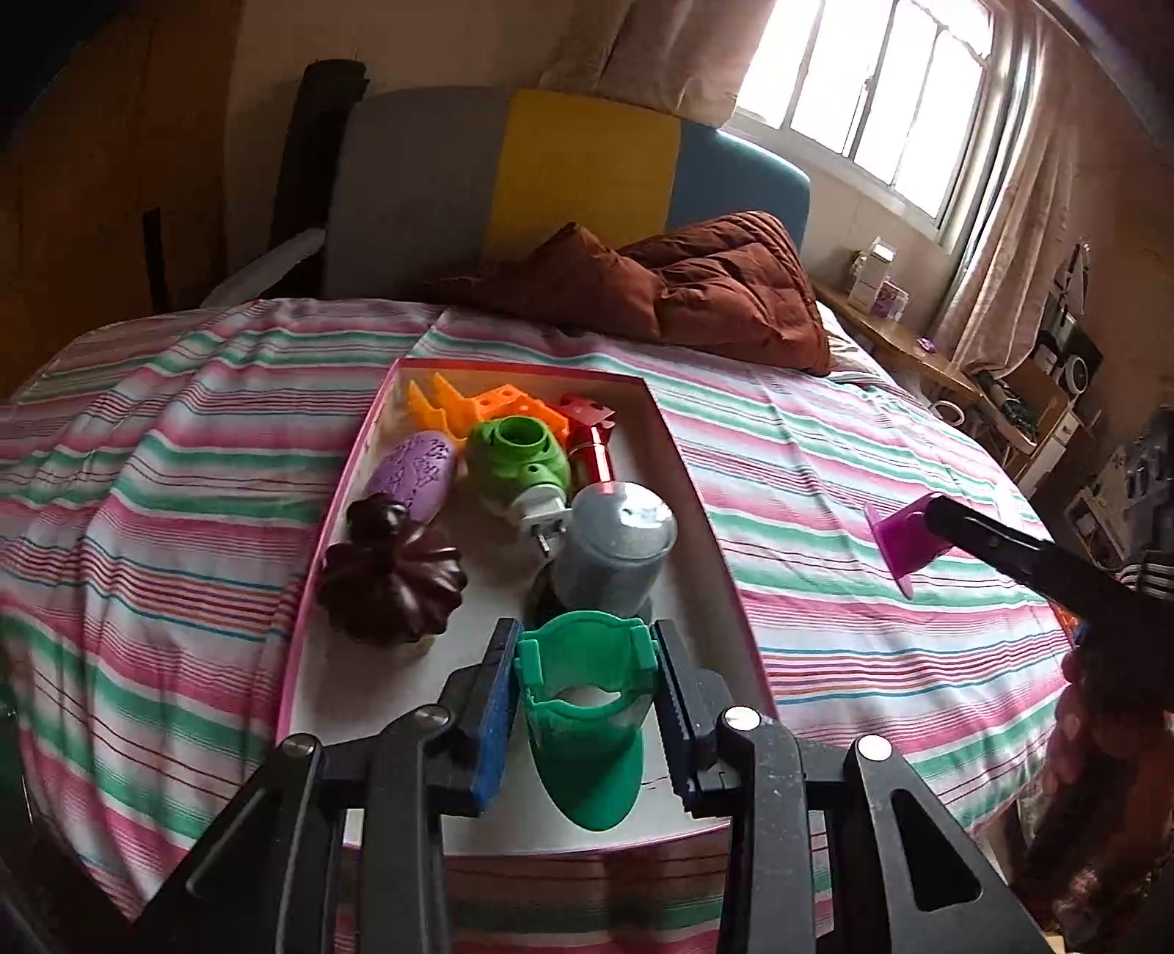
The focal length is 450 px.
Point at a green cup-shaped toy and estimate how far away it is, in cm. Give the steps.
Location: (511, 455)
Edges: (469, 472), (562, 450)
Apparent size = √((562 − 469)² + (472 − 450)²) = 96 px
Real size ≈ 5.1 cm
Depth = focal length × real size ÷ apparent size = 450 × 5.1 ÷ 96 = 23.9 cm
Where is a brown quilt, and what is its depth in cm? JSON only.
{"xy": [719, 286], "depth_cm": 49.5}
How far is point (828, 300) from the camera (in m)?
1.061
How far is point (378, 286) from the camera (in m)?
0.853
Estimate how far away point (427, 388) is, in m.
0.308
